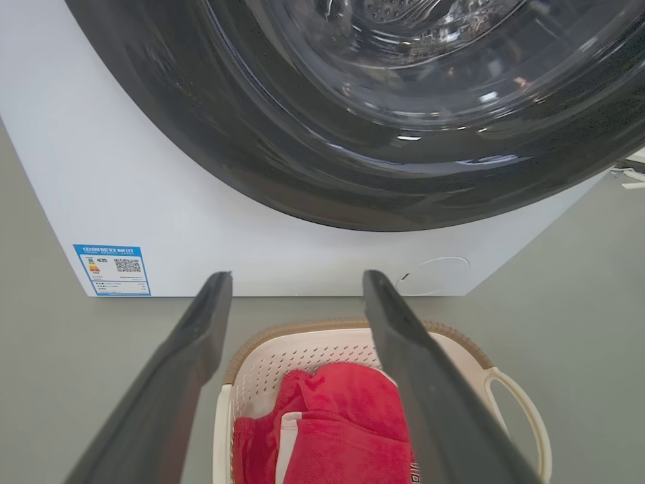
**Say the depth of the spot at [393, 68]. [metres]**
Roughly 0.255 metres from the viewpoint.

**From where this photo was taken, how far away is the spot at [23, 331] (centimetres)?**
That's 37.4 centimetres.

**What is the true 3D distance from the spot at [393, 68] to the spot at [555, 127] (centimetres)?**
About 14.3 centimetres apart.

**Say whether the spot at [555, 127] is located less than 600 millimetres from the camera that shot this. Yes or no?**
yes

